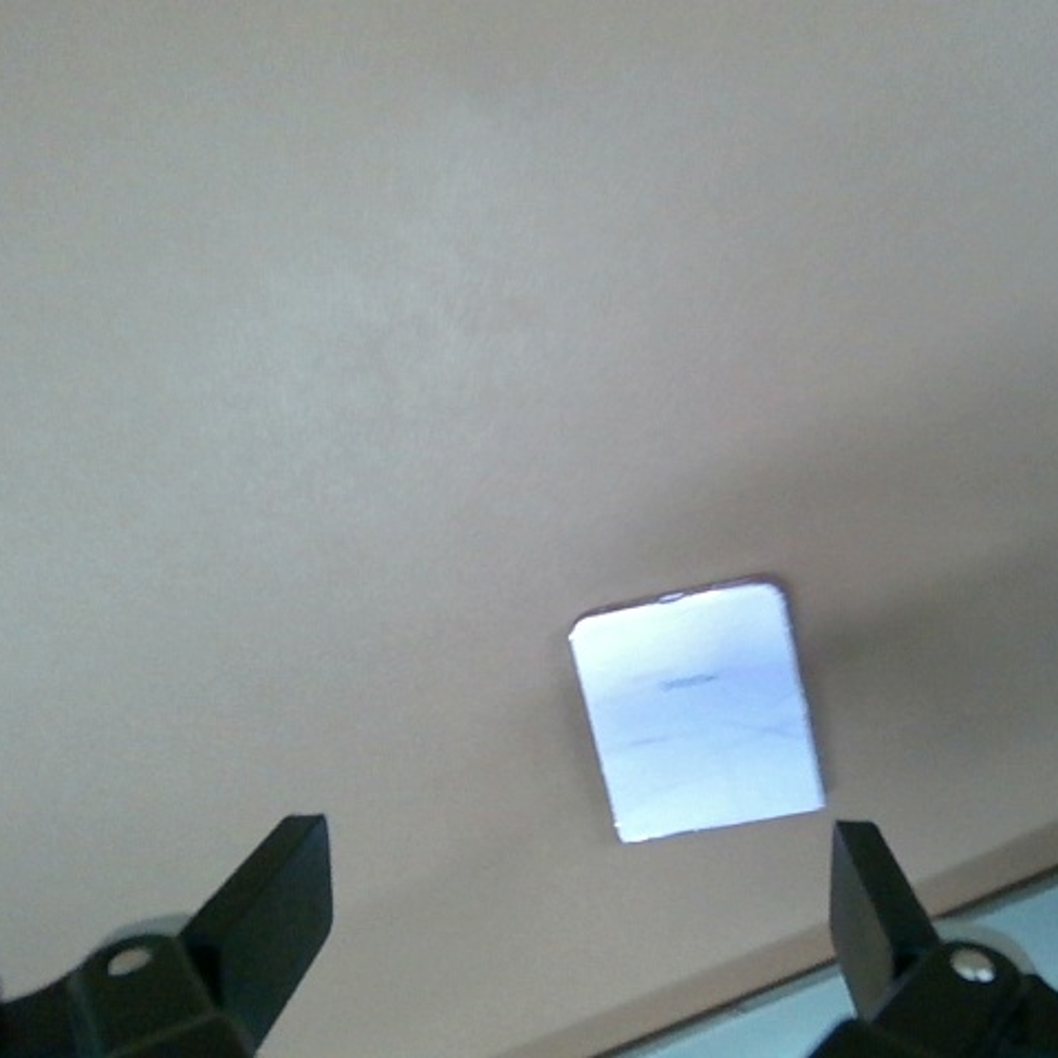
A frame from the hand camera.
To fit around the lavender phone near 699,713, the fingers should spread 3.0 inches.
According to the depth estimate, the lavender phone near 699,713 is 11.9 inches from the camera.
